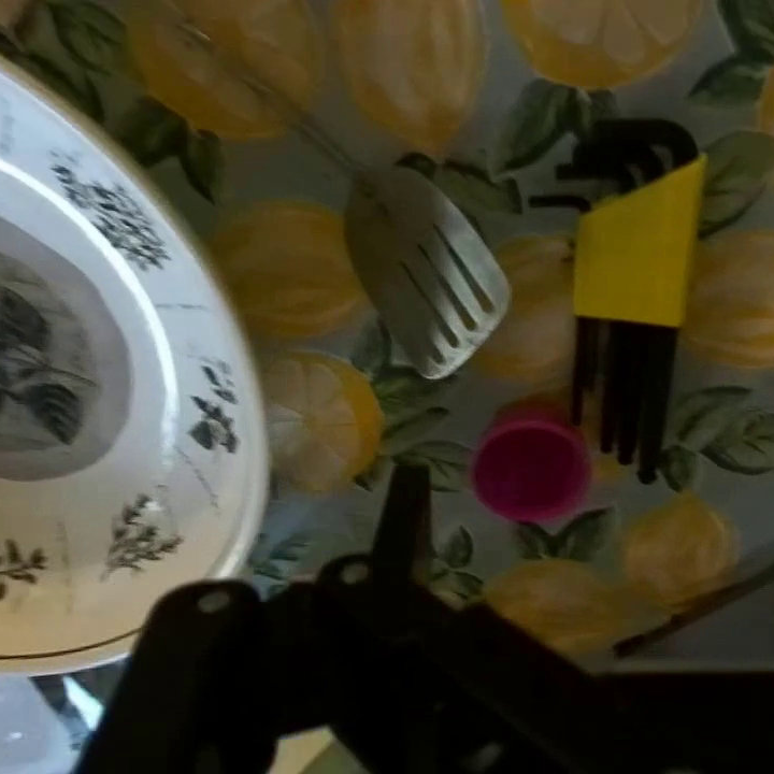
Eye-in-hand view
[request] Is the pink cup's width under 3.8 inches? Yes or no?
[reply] yes
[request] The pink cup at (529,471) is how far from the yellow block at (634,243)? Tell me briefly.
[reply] Best guess: 5.0 inches.
